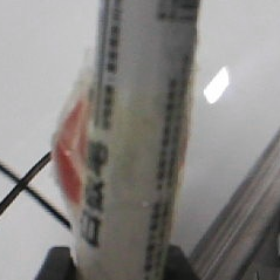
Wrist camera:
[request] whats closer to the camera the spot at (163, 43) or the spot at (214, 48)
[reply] the spot at (163, 43)
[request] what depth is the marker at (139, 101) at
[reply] ~8.4 cm
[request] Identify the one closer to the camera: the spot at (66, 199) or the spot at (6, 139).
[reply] the spot at (66, 199)
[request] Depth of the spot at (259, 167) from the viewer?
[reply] ~25.3 cm
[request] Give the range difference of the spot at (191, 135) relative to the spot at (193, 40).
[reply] ~15.7 cm
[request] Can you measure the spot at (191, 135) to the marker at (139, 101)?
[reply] ~16.0 cm
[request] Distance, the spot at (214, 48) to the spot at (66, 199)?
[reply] ~17.4 cm
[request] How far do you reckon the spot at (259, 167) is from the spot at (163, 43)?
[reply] ~17.9 cm
